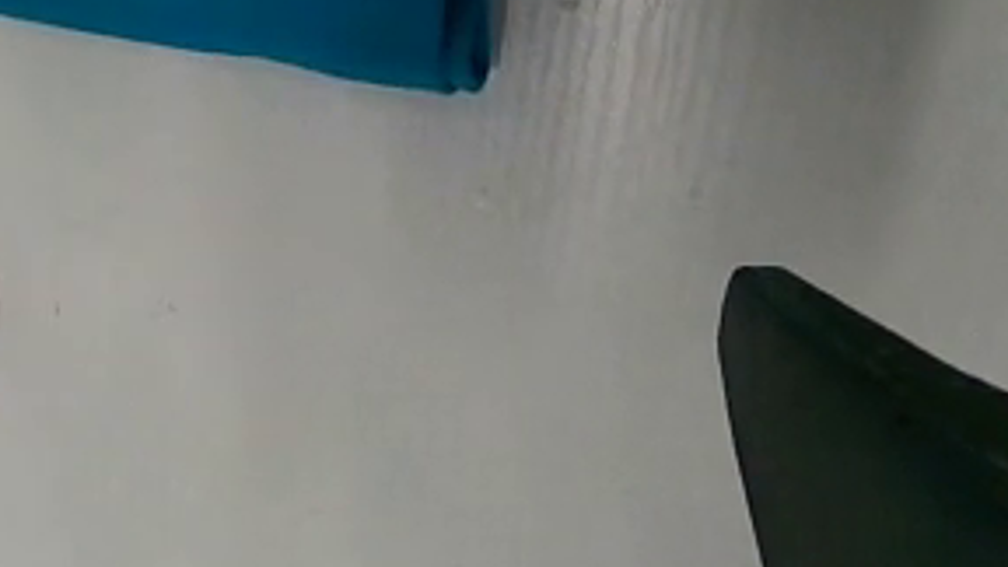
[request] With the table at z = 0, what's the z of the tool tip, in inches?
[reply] 3.0
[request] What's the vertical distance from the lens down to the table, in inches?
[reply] 7.8
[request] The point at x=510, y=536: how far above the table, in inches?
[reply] 0.0
